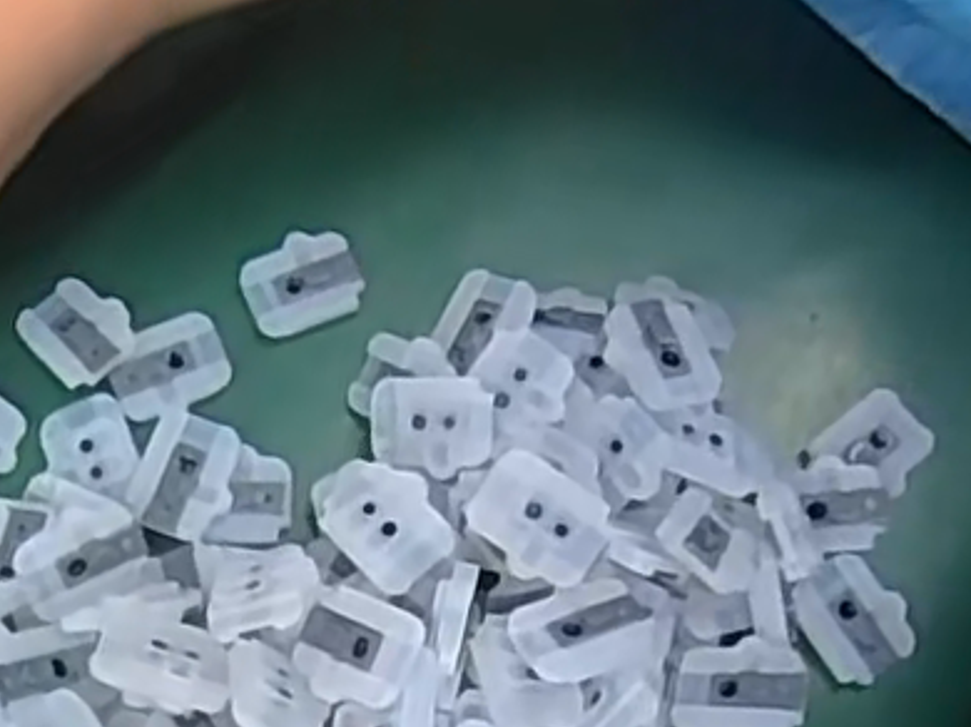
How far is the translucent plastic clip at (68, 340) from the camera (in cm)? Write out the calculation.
Opposite edges: (46, 294), (117, 365)
Actual span: about 1.8 cm
Span in pixels = sqrt((117 - 46)^2 + (365 - 294)^2) = 100 px
Focal length: about 1390 px
Depth = focal length * actual span / span in pixels = 1390 * 1.8 / 100 = 25.0 cm
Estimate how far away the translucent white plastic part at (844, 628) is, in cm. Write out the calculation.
Opposite edges: (815, 567), (888, 668)
Actual span: about 2.2 cm
Span in pixels = sqrt((888 - 815)^2 + (668 - 567)^2) = 125 px
Depth = focal length * actual span / span in pixels = 1390 * 2.2 / 125 = 24.5 cm
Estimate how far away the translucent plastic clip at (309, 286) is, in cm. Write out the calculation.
Opposite edges: (246, 305), (355, 259)
Actual span: about 2.2 cm
Span in pixels = sqrt((355 - 246)^2 + (305 - 259)^2) = 118 px
Depth = focal length * actual span / span in pixels = 1390 * 2.2 / 118 = 25.9 cm
